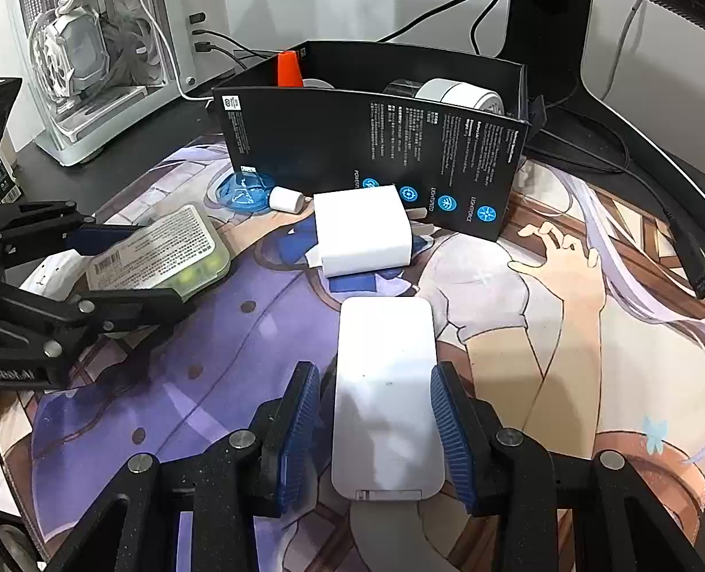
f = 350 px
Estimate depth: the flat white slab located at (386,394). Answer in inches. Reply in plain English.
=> The distance from the camera to the flat white slab located at (386,394) comes out to 5.0 inches.
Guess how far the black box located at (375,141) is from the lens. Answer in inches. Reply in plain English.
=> The scene depth at the black box located at (375,141) is 6.5 inches.
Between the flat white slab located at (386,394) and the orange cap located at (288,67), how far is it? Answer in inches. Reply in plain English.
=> In the real scene, the orange cap located at (288,67) and the flat white slab located at (386,394) are separated by 6.9 inches, point to point.
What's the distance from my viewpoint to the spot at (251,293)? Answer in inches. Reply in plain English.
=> The range from the camera to the spot at (251,293) is 6.7 inches.
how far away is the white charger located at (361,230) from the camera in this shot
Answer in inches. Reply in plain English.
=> The distance from the camera to the white charger located at (361,230) comes out to 6.1 inches.
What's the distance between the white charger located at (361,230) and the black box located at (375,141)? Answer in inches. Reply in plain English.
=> The distance of the white charger located at (361,230) from the black box located at (375,141) is about 1.9 inches.
